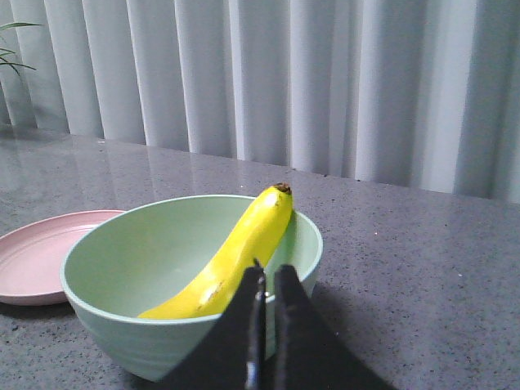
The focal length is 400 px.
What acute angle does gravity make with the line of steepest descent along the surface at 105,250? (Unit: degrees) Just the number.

19

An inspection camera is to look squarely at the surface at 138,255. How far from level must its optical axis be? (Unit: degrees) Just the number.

23

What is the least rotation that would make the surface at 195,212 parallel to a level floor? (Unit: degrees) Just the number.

75

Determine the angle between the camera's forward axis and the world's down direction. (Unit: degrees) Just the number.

69

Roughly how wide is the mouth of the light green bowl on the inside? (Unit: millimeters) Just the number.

188

